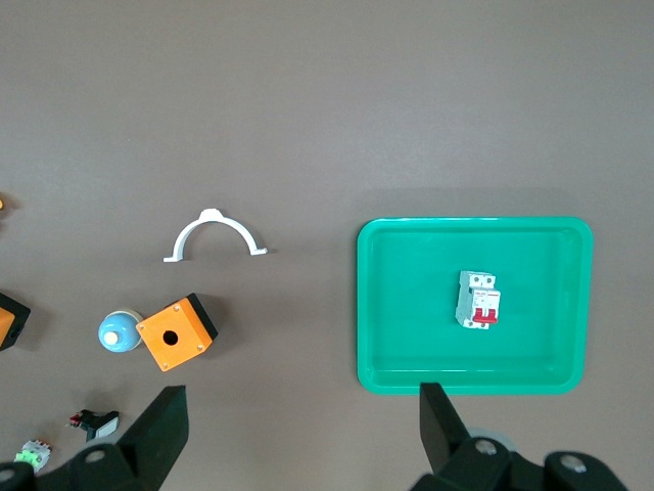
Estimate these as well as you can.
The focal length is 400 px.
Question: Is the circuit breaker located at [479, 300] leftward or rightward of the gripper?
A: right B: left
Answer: A: right

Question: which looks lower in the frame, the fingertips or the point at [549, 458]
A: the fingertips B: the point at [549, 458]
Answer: B: the point at [549, 458]

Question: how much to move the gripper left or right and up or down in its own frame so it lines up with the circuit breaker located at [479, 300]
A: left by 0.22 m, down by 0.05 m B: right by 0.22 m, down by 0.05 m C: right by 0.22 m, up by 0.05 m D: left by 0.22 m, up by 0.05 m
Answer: B: right by 0.22 m, down by 0.05 m

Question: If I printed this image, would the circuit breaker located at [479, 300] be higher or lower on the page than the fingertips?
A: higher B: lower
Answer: A: higher

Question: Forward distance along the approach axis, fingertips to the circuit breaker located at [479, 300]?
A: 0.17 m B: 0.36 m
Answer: B: 0.36 m

